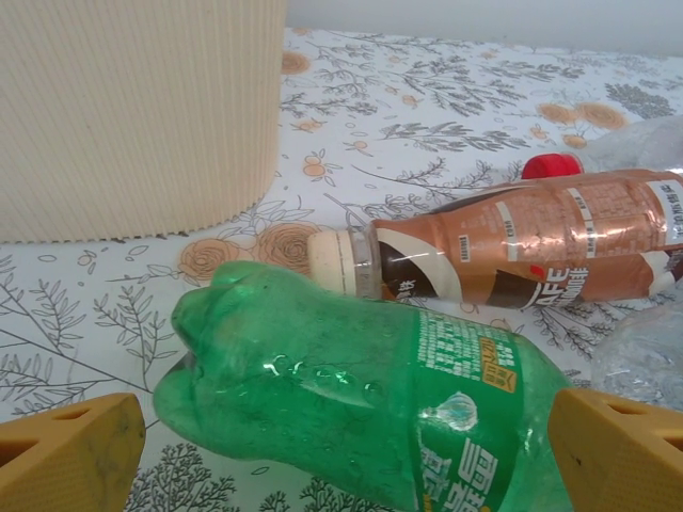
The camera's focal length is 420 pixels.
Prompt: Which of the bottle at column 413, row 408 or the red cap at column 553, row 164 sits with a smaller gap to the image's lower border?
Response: the bottle

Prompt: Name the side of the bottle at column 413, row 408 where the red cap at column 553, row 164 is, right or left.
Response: right

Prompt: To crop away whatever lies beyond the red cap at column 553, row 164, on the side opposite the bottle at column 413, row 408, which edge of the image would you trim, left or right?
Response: right

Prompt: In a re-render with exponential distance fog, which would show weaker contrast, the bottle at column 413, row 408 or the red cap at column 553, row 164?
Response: the red cap

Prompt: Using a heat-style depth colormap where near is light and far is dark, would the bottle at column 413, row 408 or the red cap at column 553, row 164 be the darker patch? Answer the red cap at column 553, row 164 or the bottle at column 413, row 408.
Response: the red cap

